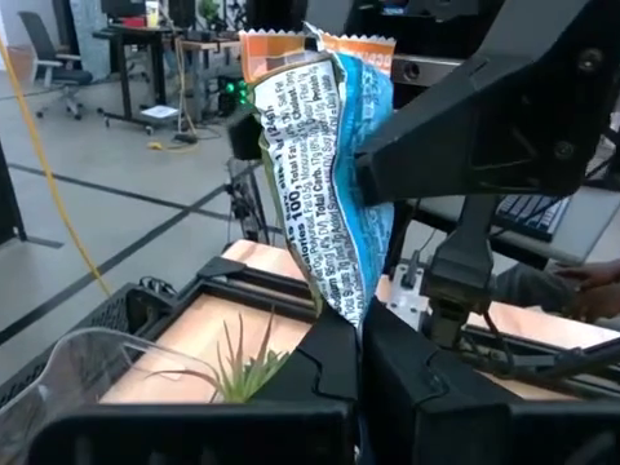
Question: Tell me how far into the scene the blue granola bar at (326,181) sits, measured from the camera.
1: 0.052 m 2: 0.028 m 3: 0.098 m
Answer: 3

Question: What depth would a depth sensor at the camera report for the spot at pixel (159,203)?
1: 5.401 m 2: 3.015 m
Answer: 2

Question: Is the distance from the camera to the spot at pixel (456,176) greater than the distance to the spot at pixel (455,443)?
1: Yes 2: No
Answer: 1

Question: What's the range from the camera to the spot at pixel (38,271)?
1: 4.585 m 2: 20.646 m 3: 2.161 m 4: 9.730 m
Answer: 3

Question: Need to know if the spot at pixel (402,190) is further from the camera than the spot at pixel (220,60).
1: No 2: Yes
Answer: 1

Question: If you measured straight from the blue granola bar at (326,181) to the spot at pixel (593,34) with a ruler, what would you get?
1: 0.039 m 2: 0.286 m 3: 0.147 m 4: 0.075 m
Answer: 4

